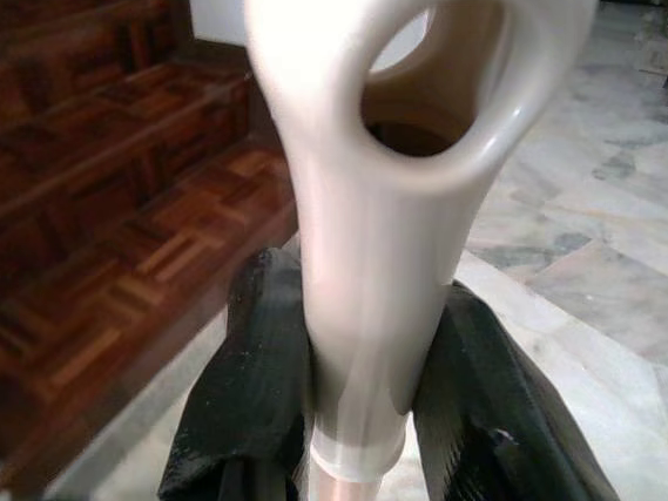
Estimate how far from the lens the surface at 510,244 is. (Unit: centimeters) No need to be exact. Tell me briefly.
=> The distance from the camera to the surface at 510,244 is 122 cm.
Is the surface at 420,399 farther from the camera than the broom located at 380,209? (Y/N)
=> Y
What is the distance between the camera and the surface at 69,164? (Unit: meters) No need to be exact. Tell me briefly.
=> The surface at 69,164 appears at a camera distance of 0.82 m.
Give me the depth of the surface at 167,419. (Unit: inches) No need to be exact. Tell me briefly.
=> The camera sees the surface at 167,419 at a depth of 33 in.
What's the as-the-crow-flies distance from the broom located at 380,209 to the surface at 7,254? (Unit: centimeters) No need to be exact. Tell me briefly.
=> The estimated distance from the surface at 7,254 to the broom located at 380,209 is 91 cm.
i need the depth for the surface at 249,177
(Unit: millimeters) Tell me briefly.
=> In camera coordinates, the surface at 249,177 has a depth of 1089 mm.
